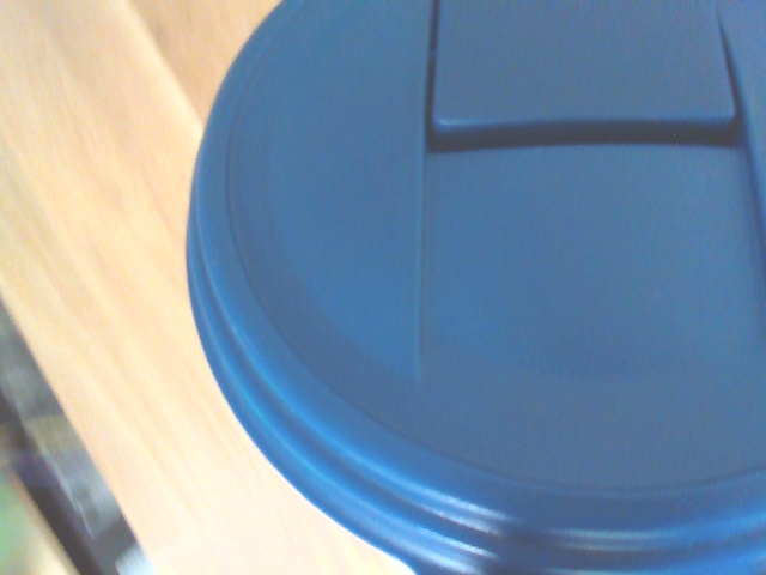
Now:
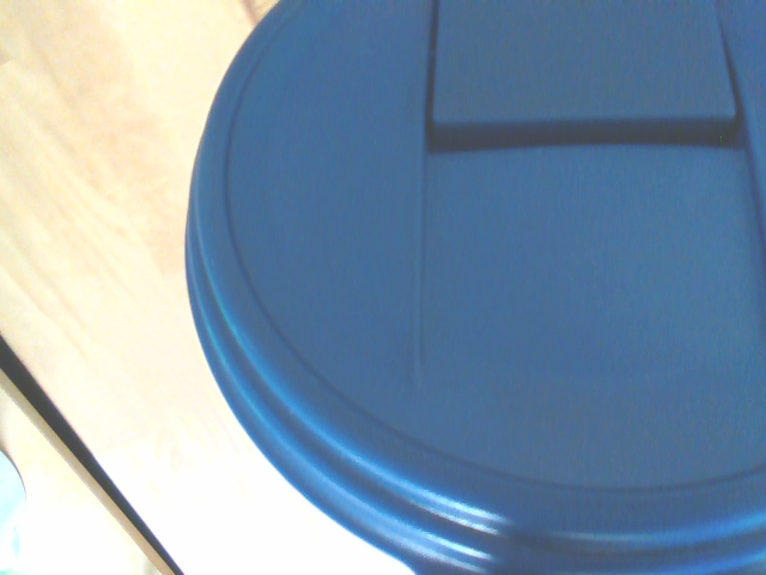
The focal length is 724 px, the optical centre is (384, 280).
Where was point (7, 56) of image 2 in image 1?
[121, 197]
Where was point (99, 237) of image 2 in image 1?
[182, 356]
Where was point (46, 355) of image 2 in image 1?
[116, 484]
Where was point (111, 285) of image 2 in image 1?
[188, 405]
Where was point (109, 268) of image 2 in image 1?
[188, 388]
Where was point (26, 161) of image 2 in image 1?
[125, 287]
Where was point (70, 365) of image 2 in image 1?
[138, 495]
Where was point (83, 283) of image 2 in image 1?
[162, 404]
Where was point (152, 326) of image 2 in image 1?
[223, 448]
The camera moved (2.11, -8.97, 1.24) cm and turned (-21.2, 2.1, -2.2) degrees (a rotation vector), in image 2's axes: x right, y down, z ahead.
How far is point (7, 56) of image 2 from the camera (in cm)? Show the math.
Match in image 1: (121, 197)
Lens distortion: small
Without the rotation = (121, 197) rotated by (21.2, -2.1, 2.2) degrees = (64, -117)
Disparity in y = -117 - 56 = -173 px
Pixels from centre = -117 - 280 = -397 px
Depth = (focal length · move down - pixels from centre · move ahead) / disparity = (724 · (-8.97) - (-397) · 1.24) / (-173) = (-6494.28 - (-492.28)) / (-173) = -6002 / (-173) = 34.7 cm
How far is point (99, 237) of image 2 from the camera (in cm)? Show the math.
Match in image 1: (182, 356)
Lens distortion: small
Without the rotation = (182, 356) rotated by (21.2, -2.1, 2.2) degrees = (148, 74)
Disparity in y = 74 - 237 = -163 px
Pixels from centre = 74 - 280 = -206 px
Depth = (focal length · move down - pixels from centre · move ahead) / disparity = (724 · (-8.97) - (-206) · 1.24) / (-163) = (-6494.28 - (-255.44)) / (-163) = -6238.84 / (-163) = 38.3 cm
